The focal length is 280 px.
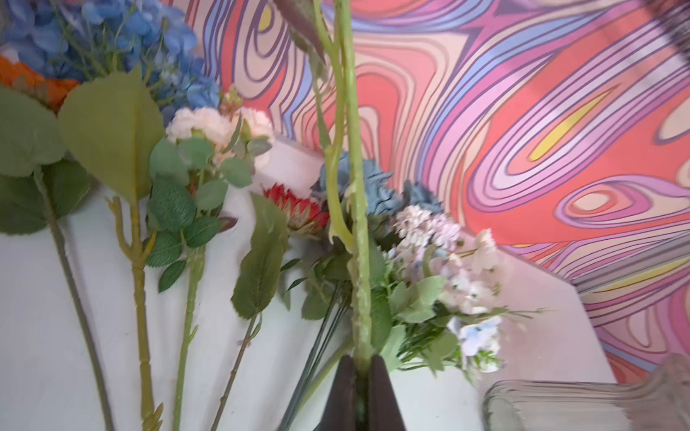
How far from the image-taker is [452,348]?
0.741 feet

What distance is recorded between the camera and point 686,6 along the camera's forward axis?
0.320 metres

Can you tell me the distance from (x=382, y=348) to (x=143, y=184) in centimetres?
27.0

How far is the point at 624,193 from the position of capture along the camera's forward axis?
0.528 metres

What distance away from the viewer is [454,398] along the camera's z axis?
364 millimetres

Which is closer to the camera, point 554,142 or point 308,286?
point 308,286

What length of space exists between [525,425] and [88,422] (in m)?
0.433

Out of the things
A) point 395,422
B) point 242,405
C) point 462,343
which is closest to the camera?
point 395,422

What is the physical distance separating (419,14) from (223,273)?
0.382 m

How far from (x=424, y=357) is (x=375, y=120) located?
34.5 centimetres

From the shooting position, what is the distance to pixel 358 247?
0.280ft

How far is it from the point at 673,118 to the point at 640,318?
1.515ft

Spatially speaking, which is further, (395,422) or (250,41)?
(250,41)

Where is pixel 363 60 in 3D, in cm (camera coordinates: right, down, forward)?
(2.8, -20.9, 40.1)

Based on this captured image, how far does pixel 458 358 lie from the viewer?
242 mm

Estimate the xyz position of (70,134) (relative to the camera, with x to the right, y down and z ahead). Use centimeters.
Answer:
(-22.3, -6.2, 23.8)

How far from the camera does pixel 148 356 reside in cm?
23.1

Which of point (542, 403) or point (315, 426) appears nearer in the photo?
point (315, 426)

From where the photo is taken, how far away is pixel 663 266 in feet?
2.012

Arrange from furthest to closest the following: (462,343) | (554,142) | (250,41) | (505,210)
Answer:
(505,210)
(554,142)
(250,41)
(462,343)

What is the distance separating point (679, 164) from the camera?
0.470 meters

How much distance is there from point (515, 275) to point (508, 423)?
328 mm

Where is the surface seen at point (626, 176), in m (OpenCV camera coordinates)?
(0.536, -0.069, 0.502)
